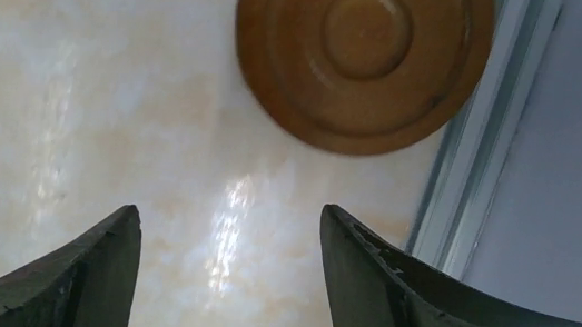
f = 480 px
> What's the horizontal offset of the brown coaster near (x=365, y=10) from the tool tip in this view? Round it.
Right: 6 centimetres
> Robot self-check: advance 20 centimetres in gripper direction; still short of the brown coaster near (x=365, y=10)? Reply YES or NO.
NO
